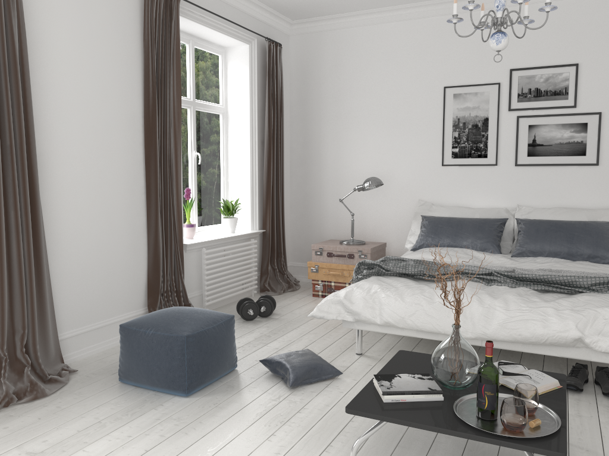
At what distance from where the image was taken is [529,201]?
517 cm

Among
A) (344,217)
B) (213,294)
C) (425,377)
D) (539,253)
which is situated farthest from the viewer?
(344,217)

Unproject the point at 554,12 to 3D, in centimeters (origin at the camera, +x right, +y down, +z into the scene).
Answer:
(234, -202, 493)

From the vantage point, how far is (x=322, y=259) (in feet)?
17.8

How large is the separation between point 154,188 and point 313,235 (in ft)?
8.20

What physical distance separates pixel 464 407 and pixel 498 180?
141 inches

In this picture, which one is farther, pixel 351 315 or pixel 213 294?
pixel 213 294

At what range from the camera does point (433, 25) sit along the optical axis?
5424mm

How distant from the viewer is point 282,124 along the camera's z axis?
587cm

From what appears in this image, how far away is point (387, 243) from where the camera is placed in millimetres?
5844

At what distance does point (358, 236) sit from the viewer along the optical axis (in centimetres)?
599

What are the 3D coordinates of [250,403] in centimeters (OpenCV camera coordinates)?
(-30, 98, 293)

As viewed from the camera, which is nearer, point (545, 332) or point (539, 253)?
point (545, 332)

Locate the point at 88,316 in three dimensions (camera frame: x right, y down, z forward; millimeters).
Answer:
(-1511, 623, 3698)

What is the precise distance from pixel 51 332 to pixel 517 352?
3155mm

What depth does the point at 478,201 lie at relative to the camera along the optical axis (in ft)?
17.7

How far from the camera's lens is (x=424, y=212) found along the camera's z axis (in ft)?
17.6

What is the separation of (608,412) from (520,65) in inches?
136

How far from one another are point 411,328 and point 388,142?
2.86m

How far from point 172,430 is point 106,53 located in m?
2.61

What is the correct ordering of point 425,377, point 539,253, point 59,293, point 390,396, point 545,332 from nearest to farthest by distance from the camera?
1. point 390,396
2. point 425,377
3. point 545,332
4. point 59,293
5. point 539,253

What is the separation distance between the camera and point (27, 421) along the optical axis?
271 centimetres

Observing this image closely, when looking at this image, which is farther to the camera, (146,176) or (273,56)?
(273,56)
